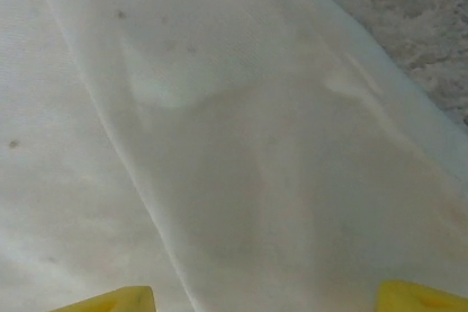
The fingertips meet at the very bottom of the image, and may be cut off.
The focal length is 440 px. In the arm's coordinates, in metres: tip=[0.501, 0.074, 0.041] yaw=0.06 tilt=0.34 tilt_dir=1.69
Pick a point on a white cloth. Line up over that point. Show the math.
White cloth: pixel (300, 177)
Where the gripper would land: (267, 270)
Gap right in the image ≈ 0.008 m
Gap up in the image ≈ 0.024 m
Image right, in the arm's axes = (cos(yaw), sin(yaw)) = (cos(0.06), sin(0.06)) = (0.998, 0.060)
Image up, in the arm's axes = (-sin(yaw), cos(yaw)) = (-0.060, 0.998)
Move = gap right × image right + gap up × image up = 0.008 × (0.998, 0.060) + 0.024 × (-0.060, 0.998) = (0.007, 0.024) m
Goal = tip + move = (0.501, 0.074) + (0.007, 0.024) = (0.508, 0.098) m
Distance to move = √(0.007² + 0.024²) = 0.025 m
Already lined up (within 0.02 m)? 0.025 ≥ 0.02, so no
